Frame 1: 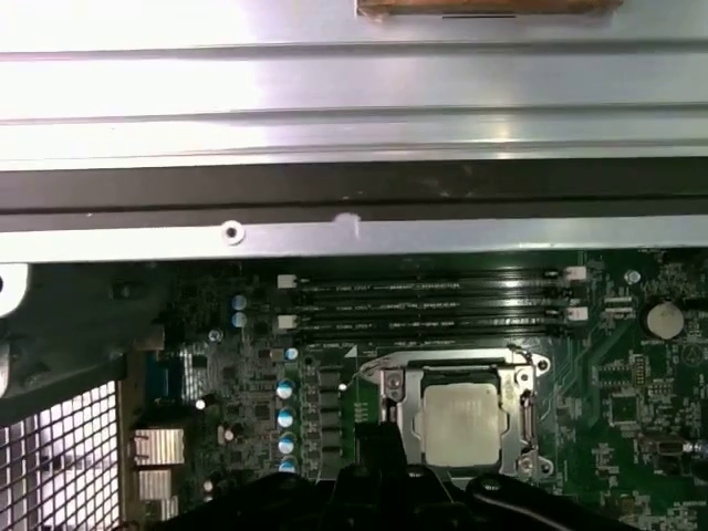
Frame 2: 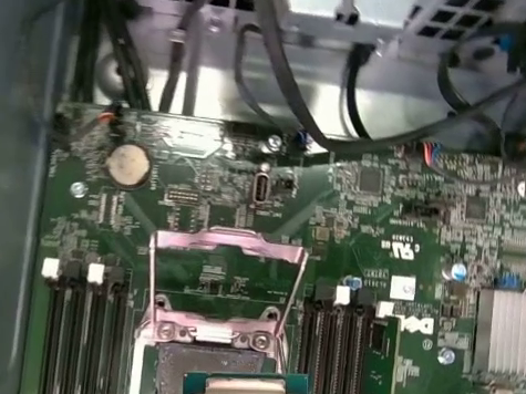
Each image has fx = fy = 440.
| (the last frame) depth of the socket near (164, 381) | 213 mm |
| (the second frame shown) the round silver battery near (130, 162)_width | 21 mm |
